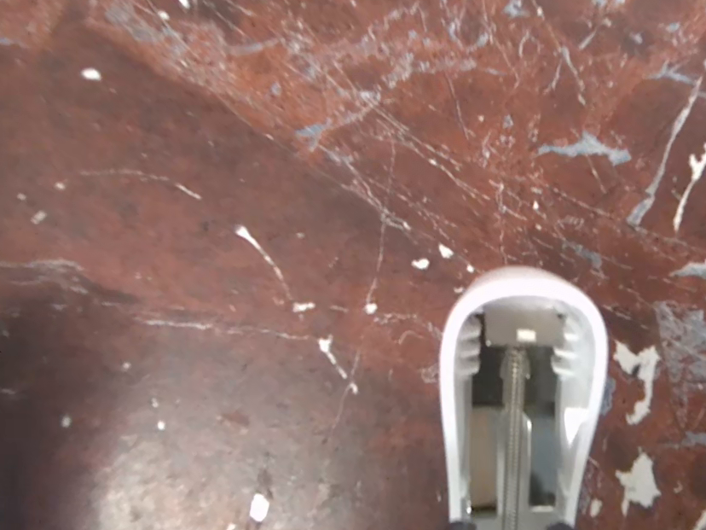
In this image, the depth of the spot at pixel (278, 129) is roughly fourteen centimetres.
Looking through the camera, the spot at pixel (99, 198) is about fifteen centimetres away.
The depth of the spot at pixel (273, 390) is fourteen centimetres.
Between the spot at pixel (29, 324) and the spot at pixel (278, 129), the distance is six centimetres.
Measured from the camera, the spot at pixel (78, 5) is fifteen centimetres away.
From where the picture was taken, the spot at pixel (271, 490) is about fourteen centimetres away.
From the look of it, the spot at pixel (436, 44) is thirteen centimetres from the camera.
